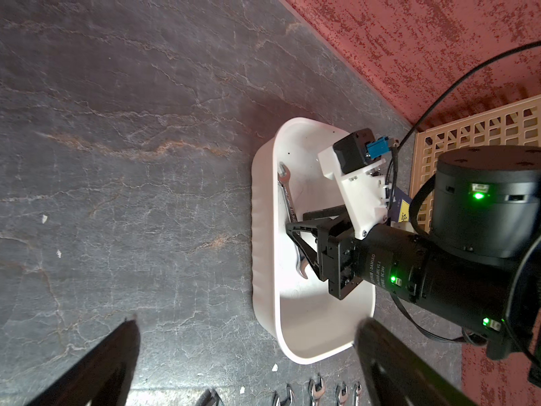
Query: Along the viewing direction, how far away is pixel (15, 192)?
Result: 16.0 cm
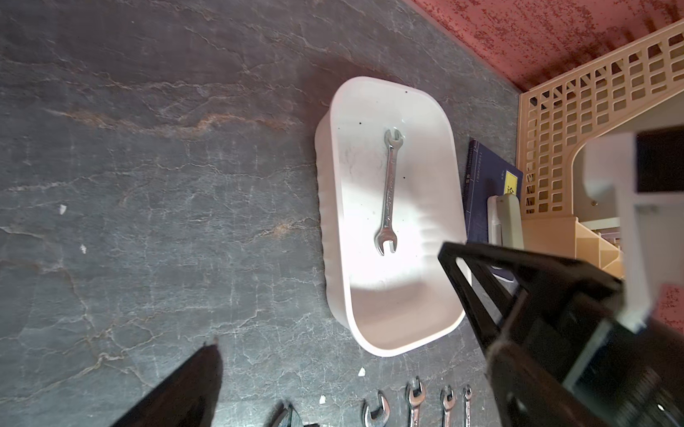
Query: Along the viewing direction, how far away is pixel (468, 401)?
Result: 38.6 cm
